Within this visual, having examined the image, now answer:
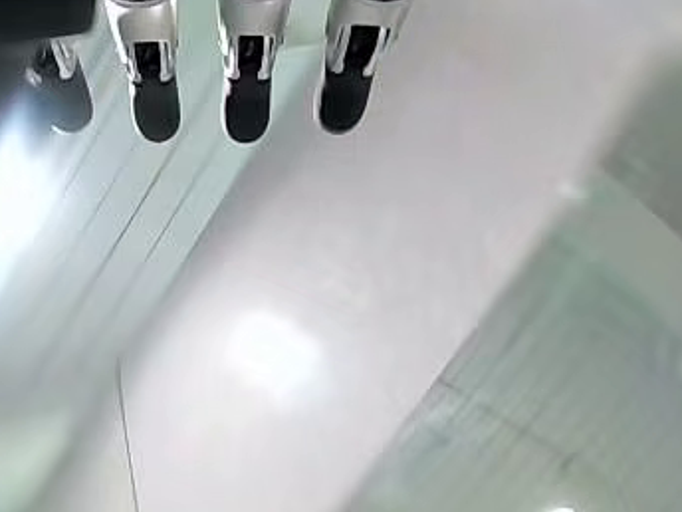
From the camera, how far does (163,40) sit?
17.3 centimetres

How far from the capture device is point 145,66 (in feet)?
0.582

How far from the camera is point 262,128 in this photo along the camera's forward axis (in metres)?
0.194

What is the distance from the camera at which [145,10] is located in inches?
6.33
